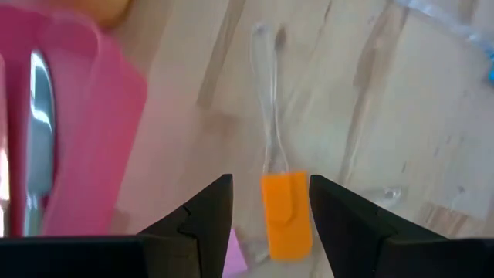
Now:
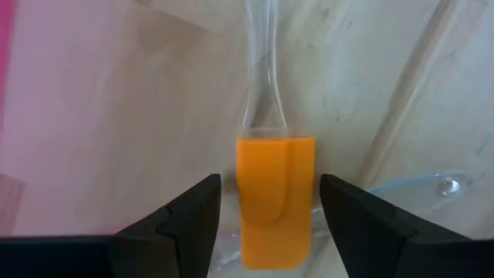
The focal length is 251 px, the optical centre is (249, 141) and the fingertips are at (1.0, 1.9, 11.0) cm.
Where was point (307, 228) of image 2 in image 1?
[308, 228]
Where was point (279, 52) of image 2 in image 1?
[280, 123]
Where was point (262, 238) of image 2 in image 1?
[281, 233]
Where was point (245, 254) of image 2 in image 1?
[271, 249]
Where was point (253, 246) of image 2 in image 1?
[275, 242]
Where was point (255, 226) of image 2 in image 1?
[275, 229]
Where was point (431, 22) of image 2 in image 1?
[359, 97]
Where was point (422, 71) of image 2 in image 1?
[359, 129]
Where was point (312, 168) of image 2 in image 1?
[306, 188]
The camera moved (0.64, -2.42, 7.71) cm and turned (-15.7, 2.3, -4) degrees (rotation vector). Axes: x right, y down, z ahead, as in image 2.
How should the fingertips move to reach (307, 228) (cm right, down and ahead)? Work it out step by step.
Match in image 1: (308, 228)
Lens distortion: small
Without the rotation = (308, 228) rotated by (15.7, -2.3, 4) degrees = (291, 159)
Parallax in y = 159 - 228 = -69 px
Pixels from centre = 159 - 141 = 18 px
Depth = (focal length * move down - pixels from centre * move ahead) / parallax = (251 * (-2.42) - 18 * 7.71) / (-69) = (-607.42 - 138.78) / (-69) = -746.2 / (-69) = 10.8 cm
Right of the camera = (x - centre x) * depth / focal length = (307 - 249) * 10.8 / 251 = 2.5 cm
Down from the camera = (y - centre y) * depth / focal length = (228 - 141) * 10.8 / 251 = 3.7 cm
From the fingertips = (right, down, depth) - fingertips = (2.5, 3.7, 10.8) - (1.0, 1.9, 11.0) = (1.5, 1.8, -0.2) cm
Between the fingers? maybe
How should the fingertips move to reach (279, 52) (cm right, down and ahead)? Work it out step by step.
Match in image 1: (280, 123)
Lens distortion: small
Without the rotation = (280, 123) rotated by (15.7, -2.3, 4) degrees = (275, 53)
Parallax in x = 275 - 279 = -4 px, too small to triangulate
Depth ≈ 9.9 cm
Right of the camera = (x - centre x) * depth / focal length = (279 - 249) * 9.9 / 251 = 1.2 cm
Down from the camera = (y - centre y) * depth / focal length = (52 - 141) * 9.9 / 251 = -3.5 cm
From the fingertips = (right, down, depth) - fingertips = (1.2, -3.5, 9.9) - (1.0, 1.9, 11.0) = (0.2, -5.4, -1.1) cm
Between the fingers? no
